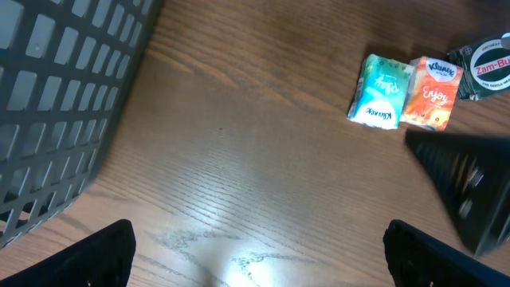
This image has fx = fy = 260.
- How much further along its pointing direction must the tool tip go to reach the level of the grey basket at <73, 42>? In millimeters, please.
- 124 millimetres
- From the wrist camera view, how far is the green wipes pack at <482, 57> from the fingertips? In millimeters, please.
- 342 millimetres
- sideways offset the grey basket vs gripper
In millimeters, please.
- left 130 millimetres
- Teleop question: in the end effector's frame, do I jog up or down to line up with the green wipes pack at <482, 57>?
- up
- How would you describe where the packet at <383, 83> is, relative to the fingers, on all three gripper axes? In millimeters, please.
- right 138 millimetres, up 8 millimetres, forward 212 millimetres
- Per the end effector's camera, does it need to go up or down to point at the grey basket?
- up
